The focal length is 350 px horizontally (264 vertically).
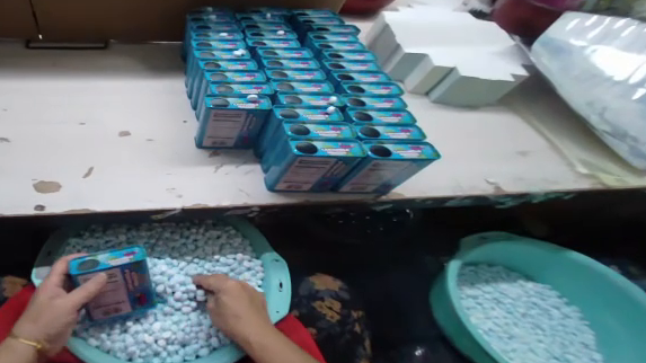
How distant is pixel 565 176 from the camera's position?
2.209ft

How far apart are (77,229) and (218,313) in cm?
24.3

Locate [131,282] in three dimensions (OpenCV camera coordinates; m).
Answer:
(-0.192, 0.145, 0.334)

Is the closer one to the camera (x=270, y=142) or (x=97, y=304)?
(x=97, y=304)

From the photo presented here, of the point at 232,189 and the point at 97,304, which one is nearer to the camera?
the point at 97,304

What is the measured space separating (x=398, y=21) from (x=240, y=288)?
0.705 m

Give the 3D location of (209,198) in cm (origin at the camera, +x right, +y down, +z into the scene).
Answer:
(-12.9, 2.9, 41.1)

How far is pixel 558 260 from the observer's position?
0.815 meters

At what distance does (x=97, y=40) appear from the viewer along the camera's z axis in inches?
21.27

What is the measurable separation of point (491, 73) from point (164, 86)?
514 millimetres

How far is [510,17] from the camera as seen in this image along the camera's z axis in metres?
0.991

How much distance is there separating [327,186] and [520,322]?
20.44 inches

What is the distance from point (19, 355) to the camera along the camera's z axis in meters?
0.225

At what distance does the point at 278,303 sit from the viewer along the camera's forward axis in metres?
0.469

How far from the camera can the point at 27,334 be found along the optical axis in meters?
0.239

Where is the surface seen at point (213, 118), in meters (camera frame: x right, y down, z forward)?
(-0.124, -0.101, 0.411)

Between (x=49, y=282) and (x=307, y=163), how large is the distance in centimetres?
31.8

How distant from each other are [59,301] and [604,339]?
33.86 inches

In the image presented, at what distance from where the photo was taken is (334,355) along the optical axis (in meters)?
0.424

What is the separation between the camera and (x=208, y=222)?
50.7 centimetres
